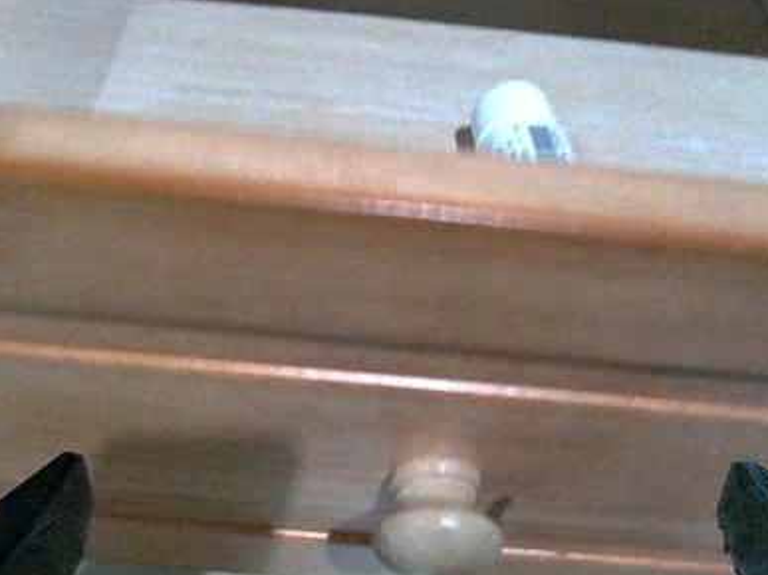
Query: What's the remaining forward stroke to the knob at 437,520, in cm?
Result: 3 cm
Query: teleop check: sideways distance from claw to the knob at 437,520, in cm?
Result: right 1 cm
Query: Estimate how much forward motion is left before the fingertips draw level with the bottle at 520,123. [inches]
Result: 7 in
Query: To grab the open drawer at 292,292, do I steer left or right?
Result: left
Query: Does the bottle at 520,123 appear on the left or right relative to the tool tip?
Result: right
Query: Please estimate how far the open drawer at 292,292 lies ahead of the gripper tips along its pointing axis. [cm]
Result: 3 cm
